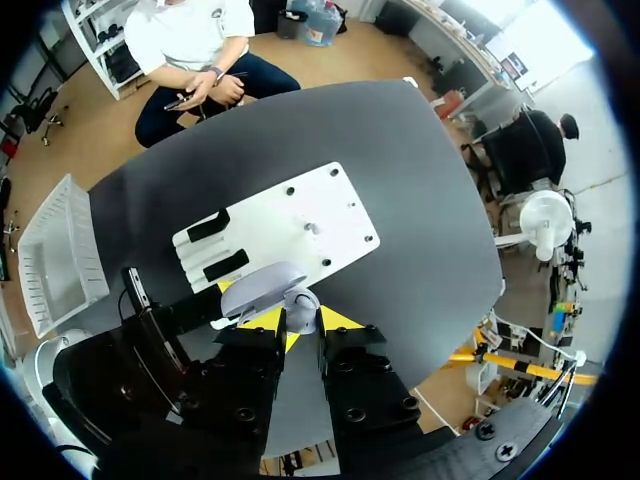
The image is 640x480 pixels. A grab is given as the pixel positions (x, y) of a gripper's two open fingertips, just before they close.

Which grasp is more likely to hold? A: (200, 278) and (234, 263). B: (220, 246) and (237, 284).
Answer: B

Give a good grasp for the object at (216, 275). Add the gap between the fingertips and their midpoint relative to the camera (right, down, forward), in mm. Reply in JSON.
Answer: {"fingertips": [[221, 252], [234, 279]], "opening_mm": 42, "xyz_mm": [-113, 46, 282]}

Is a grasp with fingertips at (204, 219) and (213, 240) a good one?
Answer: Yes

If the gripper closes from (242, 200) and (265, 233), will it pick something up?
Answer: No

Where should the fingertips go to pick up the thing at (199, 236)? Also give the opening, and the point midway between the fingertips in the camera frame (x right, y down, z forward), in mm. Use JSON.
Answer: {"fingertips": [[205, 215], [218, 242]], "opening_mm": 44, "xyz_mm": [-139, -6, 284]}

